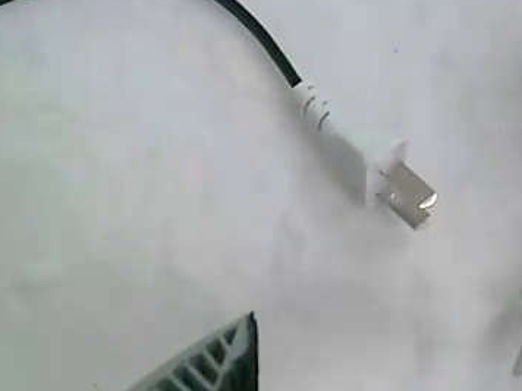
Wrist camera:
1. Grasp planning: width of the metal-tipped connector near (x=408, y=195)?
0.016 m
